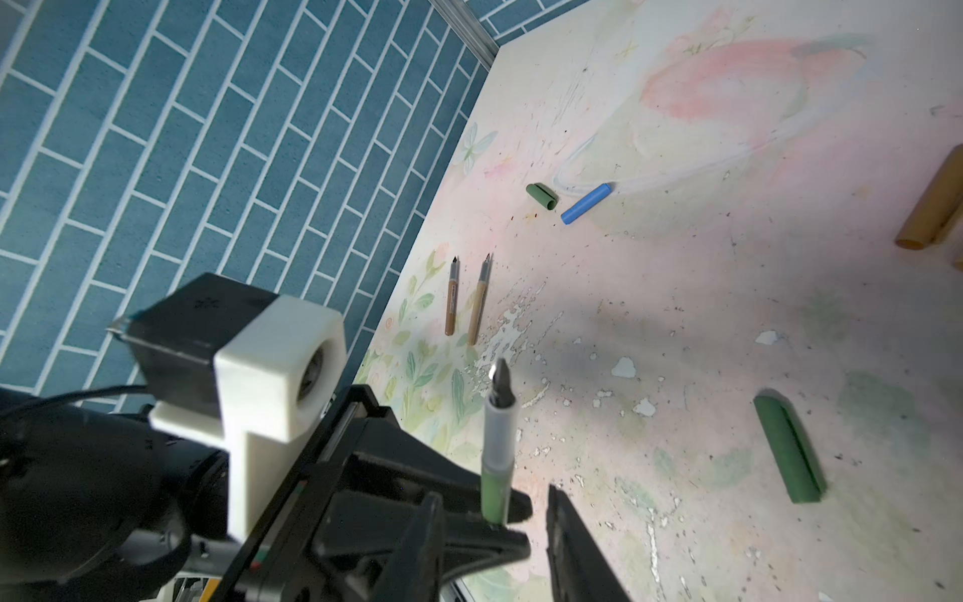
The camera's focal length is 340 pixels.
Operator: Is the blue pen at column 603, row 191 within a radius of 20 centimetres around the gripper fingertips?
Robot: nope
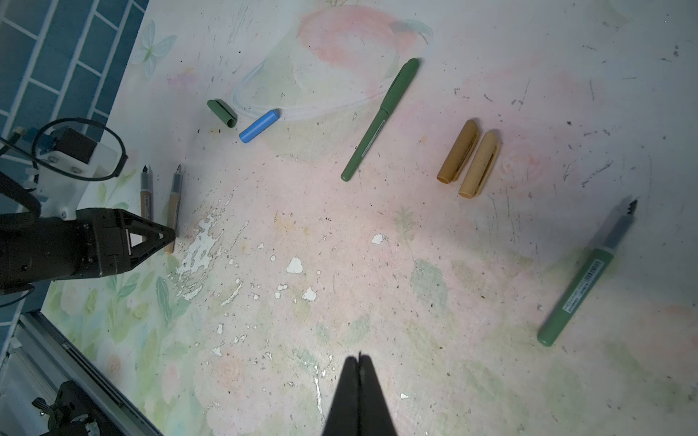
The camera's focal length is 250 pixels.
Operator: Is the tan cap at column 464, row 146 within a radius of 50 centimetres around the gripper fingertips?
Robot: yep
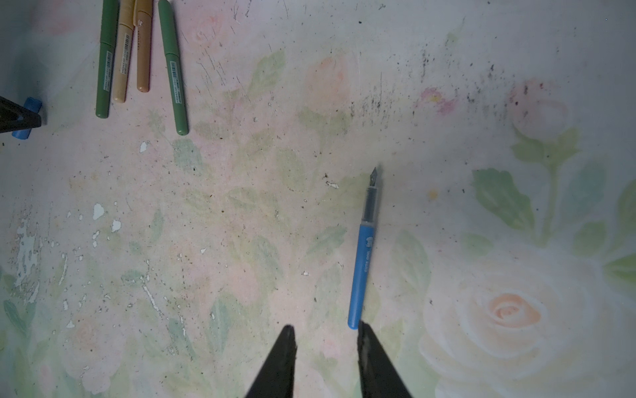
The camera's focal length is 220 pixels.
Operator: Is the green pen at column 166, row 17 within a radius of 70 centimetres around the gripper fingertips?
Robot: yep
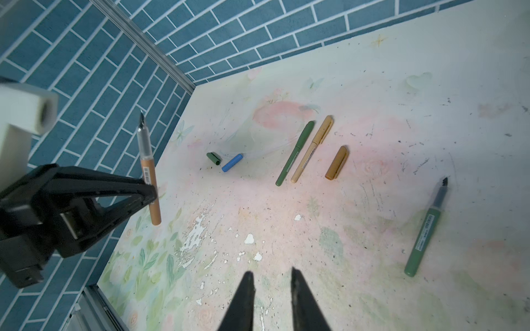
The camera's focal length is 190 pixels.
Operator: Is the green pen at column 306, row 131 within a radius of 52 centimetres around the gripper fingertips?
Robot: yep
